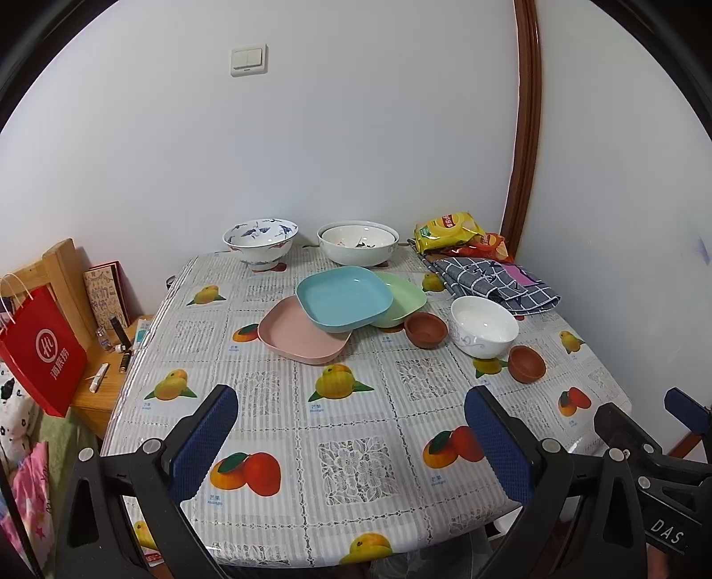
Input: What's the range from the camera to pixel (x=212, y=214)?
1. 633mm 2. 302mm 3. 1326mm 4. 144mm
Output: 1
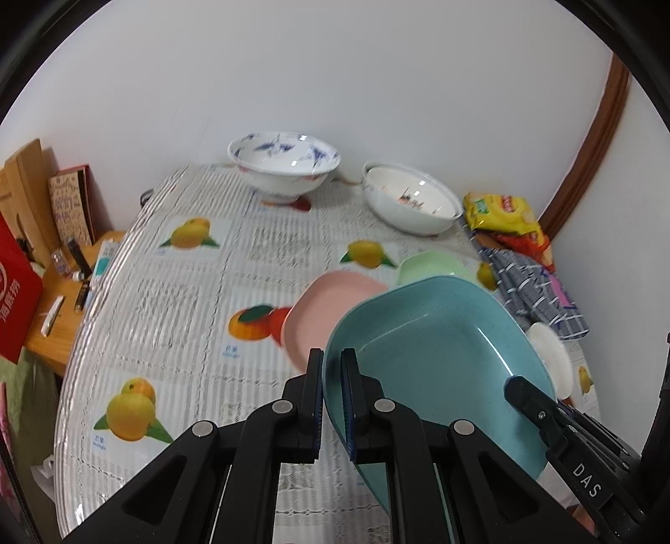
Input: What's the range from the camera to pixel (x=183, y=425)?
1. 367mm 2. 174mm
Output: 2
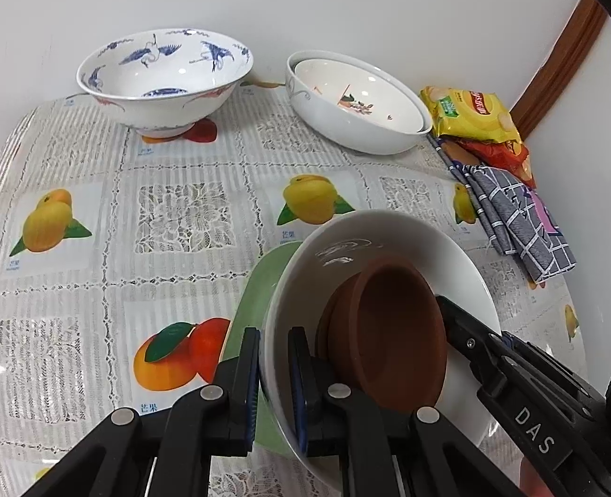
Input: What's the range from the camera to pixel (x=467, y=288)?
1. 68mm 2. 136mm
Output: 2
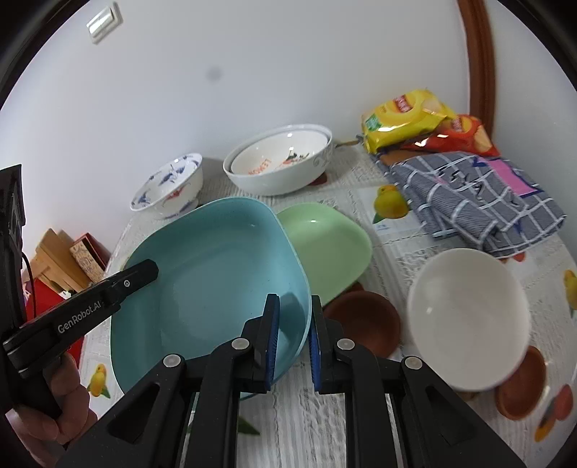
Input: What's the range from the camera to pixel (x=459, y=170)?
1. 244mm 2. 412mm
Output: 1
